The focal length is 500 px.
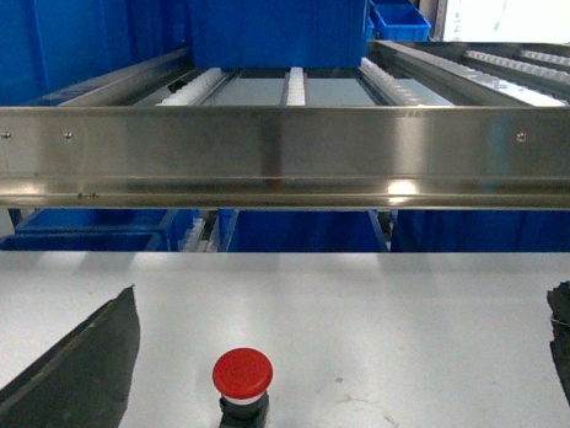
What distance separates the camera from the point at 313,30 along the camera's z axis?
870 millimetres

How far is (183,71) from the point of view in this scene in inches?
34.55

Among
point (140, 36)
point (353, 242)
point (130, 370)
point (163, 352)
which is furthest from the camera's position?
point (353, 242)

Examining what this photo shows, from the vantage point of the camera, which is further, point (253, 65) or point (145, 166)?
point (253, 65)

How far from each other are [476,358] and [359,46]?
63.3 cm

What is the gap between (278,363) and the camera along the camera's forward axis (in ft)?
1.350

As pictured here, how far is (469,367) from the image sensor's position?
406mm

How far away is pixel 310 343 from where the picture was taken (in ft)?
1.407

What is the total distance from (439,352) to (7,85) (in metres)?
0.481

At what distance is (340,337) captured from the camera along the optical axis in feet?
1.425

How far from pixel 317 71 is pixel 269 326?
586mm

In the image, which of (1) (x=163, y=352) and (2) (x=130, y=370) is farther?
(1) (x=163, y=352)

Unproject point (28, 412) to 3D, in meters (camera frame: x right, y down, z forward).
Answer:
(-0.036, 0.028, 0.072)

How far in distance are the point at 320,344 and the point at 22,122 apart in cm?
31.9

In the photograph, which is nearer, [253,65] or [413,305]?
[413,305]

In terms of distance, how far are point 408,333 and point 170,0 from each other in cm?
76.9

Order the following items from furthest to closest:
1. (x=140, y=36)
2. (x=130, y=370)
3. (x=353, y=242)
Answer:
(x=353, y=242), (x=140, y=36), (x=130, y=370)

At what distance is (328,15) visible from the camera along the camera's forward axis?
0.856m

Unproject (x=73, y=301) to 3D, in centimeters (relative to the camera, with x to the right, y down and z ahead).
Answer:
(-20.1, 8.3, 47.9)

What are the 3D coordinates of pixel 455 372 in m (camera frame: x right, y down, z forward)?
(0.137, 0.128, 0.401)

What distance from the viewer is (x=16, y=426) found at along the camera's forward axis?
2.76 inches

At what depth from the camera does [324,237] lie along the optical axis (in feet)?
3.883

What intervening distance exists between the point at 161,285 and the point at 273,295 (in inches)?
4.40
